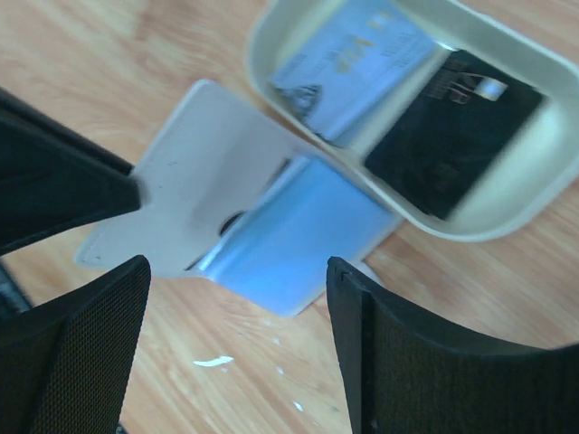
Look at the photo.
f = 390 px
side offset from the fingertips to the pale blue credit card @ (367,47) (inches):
right 3.1
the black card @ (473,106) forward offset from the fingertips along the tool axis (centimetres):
11.1
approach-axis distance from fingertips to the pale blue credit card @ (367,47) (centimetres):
16.1
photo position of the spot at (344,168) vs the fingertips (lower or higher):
higher
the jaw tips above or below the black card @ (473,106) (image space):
below
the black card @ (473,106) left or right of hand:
right
